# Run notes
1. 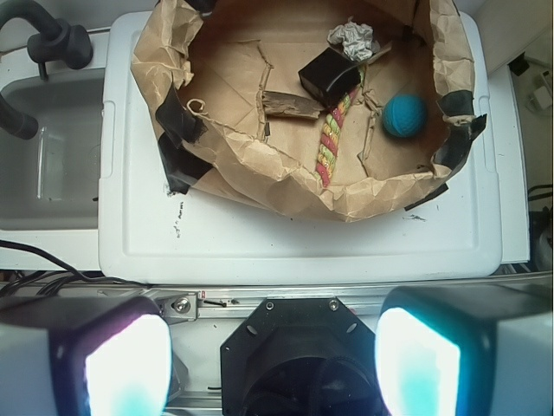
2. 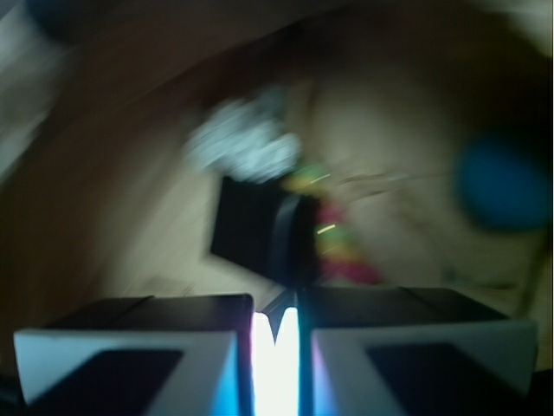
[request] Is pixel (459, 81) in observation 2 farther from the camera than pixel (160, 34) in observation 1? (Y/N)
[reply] N
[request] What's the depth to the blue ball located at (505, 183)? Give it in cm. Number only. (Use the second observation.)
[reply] 11.4
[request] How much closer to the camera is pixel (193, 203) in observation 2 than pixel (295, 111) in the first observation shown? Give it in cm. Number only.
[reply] 13.1
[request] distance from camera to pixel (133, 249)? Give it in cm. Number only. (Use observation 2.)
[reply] 15.1
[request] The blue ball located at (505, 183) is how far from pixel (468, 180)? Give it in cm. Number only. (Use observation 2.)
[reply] 1.5
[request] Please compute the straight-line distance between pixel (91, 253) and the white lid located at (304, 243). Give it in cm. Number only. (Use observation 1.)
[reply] 22.4
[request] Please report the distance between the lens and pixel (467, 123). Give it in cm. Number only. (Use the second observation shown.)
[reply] 11.9
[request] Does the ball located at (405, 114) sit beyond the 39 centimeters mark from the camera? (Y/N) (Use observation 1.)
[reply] N
